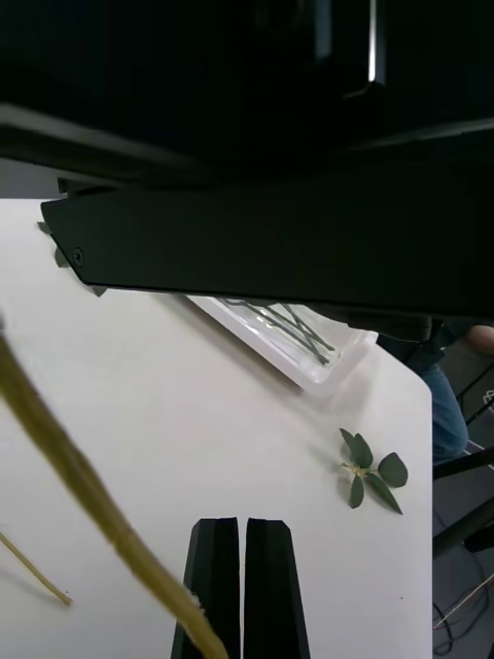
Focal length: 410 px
Q1. Kindly provide the distance between the surface at (289, 500) and the surface at (367, 618).
A1. Approximately 4.6 inches.

Q2. How far into the scene is the surface at (184, 540), counting from the camera?
A2. Approximately 12.6 inches.

Q3. Next: the surface at (384, 390) or the surface at (367, 618), which is closer to the camera?
A3. The surface at (367, 618).

Q4. Give me the depth of the surface at (278, 238).
A4. Approximately 2.4 inches.

Q5. 30 inches: is the surface at (289, 500) farther than that from the camera?
A5. No.

Q6. How far from the camera would you say the surface at (156, 381) is?
A6. Approximately 17.6 inches.

